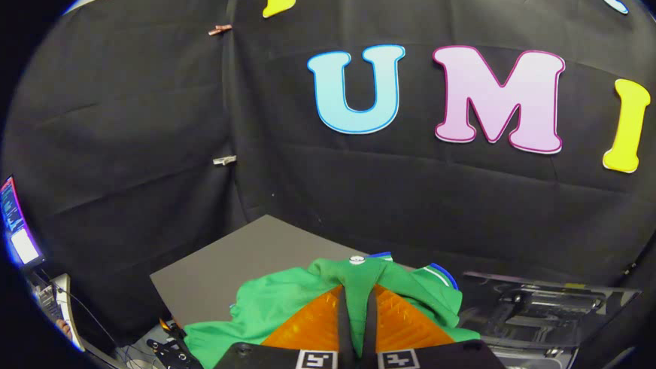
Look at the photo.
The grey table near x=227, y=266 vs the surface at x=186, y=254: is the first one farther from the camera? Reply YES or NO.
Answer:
NO.
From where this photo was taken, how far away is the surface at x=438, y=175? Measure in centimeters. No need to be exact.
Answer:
I'd say 68 cm.
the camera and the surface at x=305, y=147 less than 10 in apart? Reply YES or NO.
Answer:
NO.
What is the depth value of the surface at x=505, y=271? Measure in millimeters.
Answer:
640 mm from the camera.
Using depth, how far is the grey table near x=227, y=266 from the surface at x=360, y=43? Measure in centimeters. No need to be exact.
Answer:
About 77 cm.
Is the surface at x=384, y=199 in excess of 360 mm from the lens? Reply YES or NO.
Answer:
YES.
